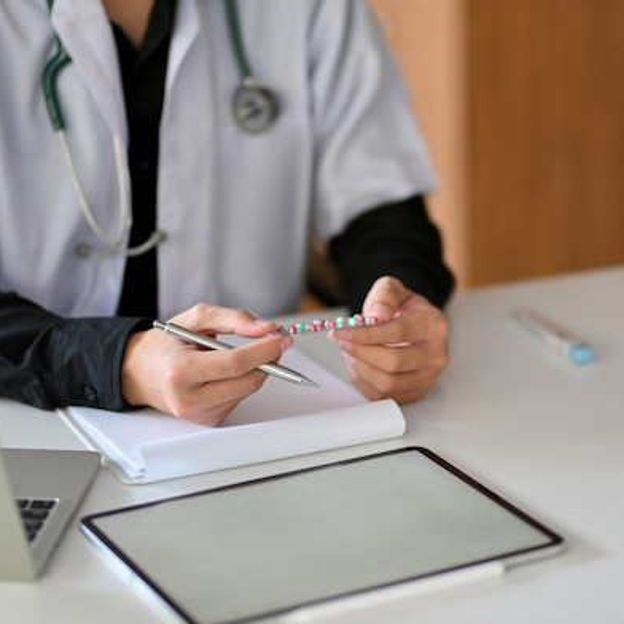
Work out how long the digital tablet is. 0.8 ft
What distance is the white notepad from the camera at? 4.3 ft
